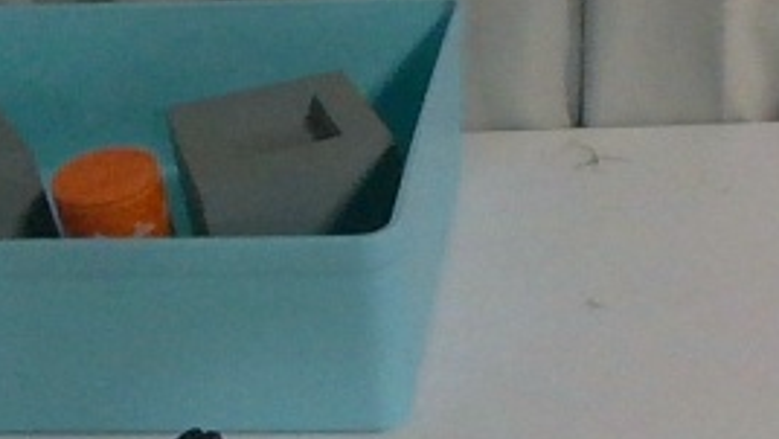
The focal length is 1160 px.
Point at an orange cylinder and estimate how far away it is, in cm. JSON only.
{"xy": [109, 193], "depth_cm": 49.4}
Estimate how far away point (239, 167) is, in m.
0.509
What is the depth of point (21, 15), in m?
0.630
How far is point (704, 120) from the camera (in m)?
0.712
